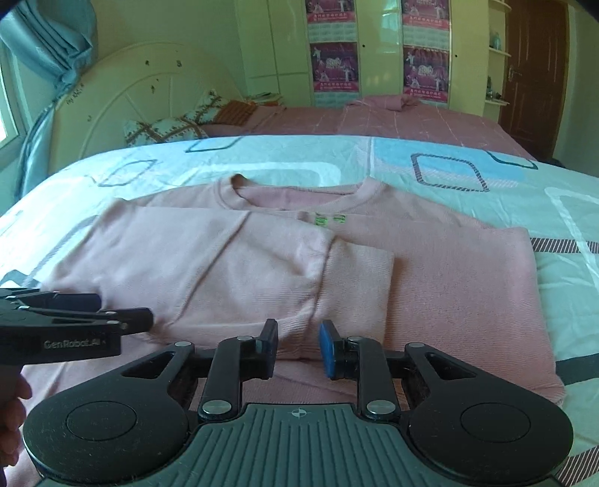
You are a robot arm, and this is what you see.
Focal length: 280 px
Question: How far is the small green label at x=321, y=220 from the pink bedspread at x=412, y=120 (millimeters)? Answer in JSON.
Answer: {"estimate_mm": 1348}

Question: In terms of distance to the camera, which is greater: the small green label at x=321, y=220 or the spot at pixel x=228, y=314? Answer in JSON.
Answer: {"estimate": "small green label at x=321, y=220"}

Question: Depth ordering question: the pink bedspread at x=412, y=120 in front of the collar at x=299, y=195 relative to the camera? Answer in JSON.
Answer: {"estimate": false}

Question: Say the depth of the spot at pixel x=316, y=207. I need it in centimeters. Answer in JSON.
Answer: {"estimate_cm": 29.4}

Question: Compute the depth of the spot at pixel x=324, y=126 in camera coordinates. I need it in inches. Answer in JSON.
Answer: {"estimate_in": 54.6}

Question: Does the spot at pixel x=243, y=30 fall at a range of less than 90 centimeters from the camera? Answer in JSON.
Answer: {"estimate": false}

